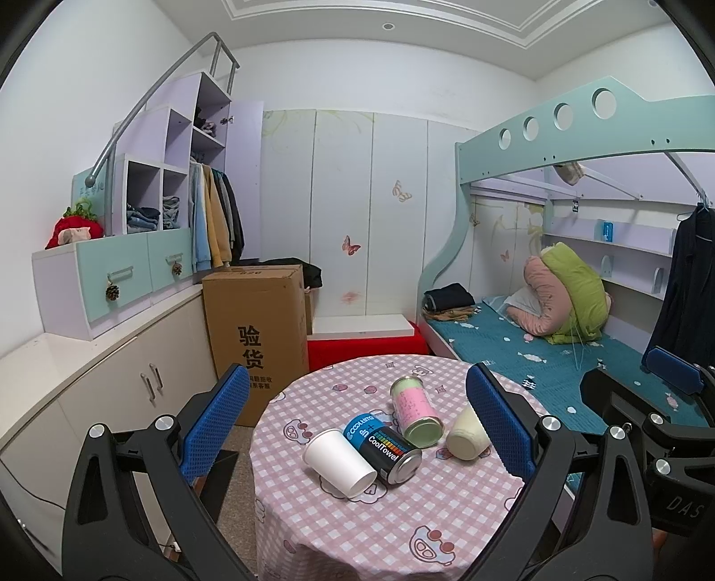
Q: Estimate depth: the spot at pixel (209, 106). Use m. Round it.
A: 1.38 m
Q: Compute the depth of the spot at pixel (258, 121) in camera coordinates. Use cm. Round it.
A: 150 cm
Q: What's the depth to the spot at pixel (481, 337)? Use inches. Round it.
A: 57 in
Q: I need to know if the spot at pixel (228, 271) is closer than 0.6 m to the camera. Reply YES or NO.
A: NO
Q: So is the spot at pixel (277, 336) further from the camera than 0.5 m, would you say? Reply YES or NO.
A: YES
